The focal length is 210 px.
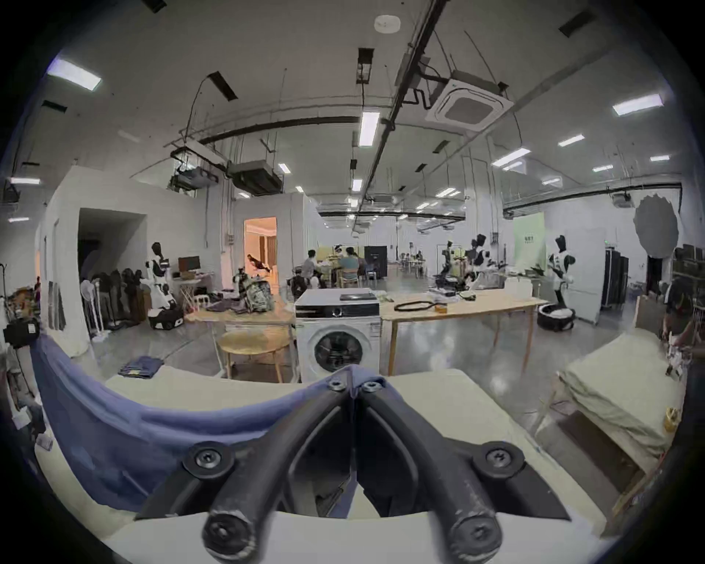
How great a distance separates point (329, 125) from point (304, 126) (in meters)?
0.81

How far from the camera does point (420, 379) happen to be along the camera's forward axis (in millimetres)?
941

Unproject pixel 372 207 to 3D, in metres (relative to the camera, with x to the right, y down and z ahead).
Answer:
(0.866, -3.235, 8.644)

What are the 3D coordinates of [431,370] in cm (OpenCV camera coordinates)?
(87.0, 97.6, 207.4)

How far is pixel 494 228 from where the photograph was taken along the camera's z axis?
17.959 feet

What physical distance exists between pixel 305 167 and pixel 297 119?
5.61 metres

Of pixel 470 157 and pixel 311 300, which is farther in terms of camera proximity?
pixel 470 157

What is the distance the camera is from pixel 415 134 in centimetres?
577.9

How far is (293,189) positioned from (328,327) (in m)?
8.72

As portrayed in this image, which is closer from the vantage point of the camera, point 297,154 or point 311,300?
point 311,300

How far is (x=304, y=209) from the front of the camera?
631.1cm

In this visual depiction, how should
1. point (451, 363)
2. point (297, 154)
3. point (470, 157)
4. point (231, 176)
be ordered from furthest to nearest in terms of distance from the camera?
1. point (297, 154)
2. point (470, 157)
3. point (231, 176)
4. point (451, 363)

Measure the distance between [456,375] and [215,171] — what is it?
23.047 feet

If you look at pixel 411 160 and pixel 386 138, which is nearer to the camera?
pixel 386 138

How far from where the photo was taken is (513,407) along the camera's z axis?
123.0 centimetres

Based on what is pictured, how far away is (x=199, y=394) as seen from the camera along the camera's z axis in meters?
0.73

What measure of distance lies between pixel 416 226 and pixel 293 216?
517.3 centimetres

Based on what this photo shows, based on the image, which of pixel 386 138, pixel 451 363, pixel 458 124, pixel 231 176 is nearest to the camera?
pixel 451 363

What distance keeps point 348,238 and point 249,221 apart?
12.910 ft

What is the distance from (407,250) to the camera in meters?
8.54

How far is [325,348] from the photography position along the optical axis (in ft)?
4.79

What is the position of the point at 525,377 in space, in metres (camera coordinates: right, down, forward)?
(1.825, 1.008, 1.545)

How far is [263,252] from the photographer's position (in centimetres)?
644.8
